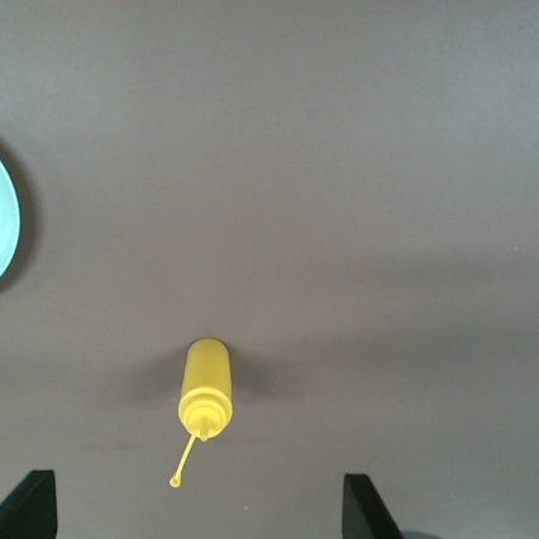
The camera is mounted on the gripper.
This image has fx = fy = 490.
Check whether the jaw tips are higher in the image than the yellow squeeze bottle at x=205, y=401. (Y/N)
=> N.
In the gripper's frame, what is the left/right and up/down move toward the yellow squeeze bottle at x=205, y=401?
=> Left by 0.5in and down by 2.0in.
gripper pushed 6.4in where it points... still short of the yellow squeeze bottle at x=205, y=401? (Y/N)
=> Y.
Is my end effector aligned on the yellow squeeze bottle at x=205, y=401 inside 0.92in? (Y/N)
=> N.
